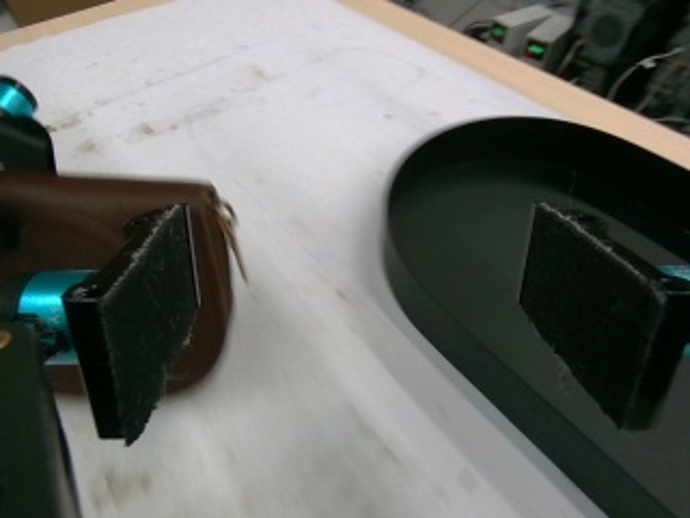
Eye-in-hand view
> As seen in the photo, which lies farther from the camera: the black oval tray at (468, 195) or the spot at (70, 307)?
black oval tray at (468, 195)
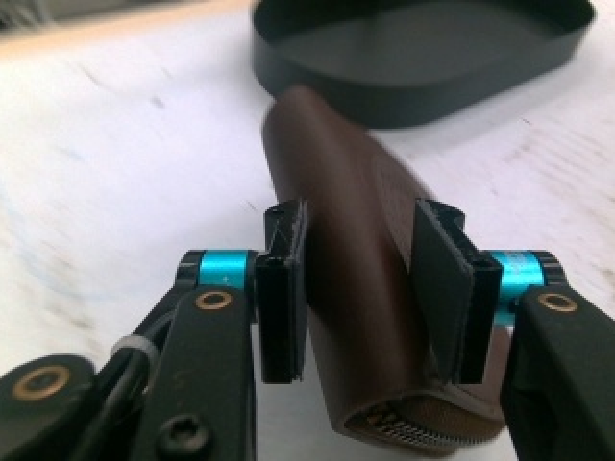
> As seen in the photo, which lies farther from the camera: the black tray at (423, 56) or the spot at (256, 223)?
black tray at (423, 56)
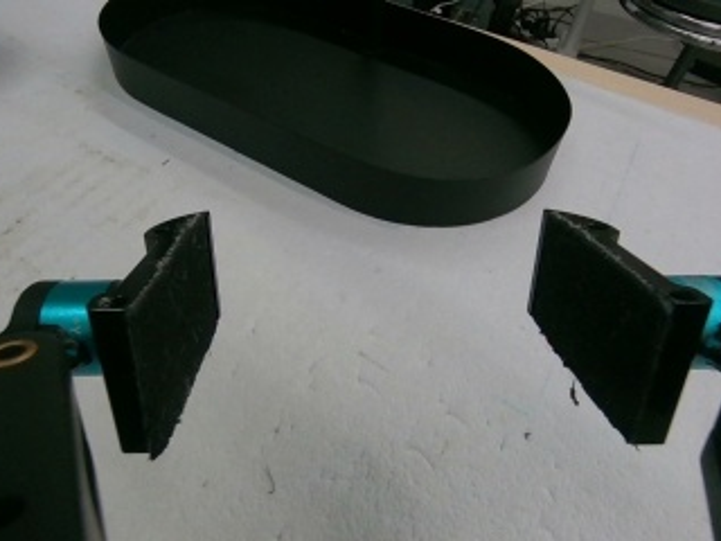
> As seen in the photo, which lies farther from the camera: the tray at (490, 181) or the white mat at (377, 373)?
tray
